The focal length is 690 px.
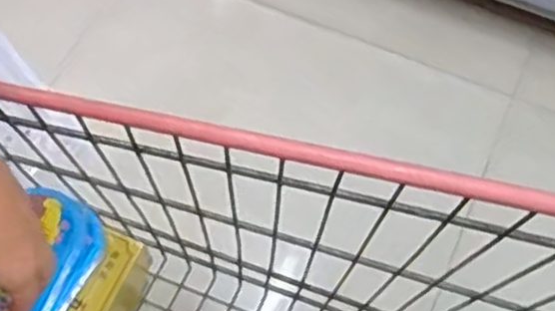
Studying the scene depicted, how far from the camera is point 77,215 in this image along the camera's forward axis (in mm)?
573

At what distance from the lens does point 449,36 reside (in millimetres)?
1289

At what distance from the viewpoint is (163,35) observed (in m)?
1.43

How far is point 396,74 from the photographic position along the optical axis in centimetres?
130.2

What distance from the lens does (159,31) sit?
1.43 m

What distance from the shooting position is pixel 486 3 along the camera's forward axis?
1296 mm

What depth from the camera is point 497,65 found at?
1.24m

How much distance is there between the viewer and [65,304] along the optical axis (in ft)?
1.85

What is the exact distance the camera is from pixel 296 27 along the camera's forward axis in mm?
1355
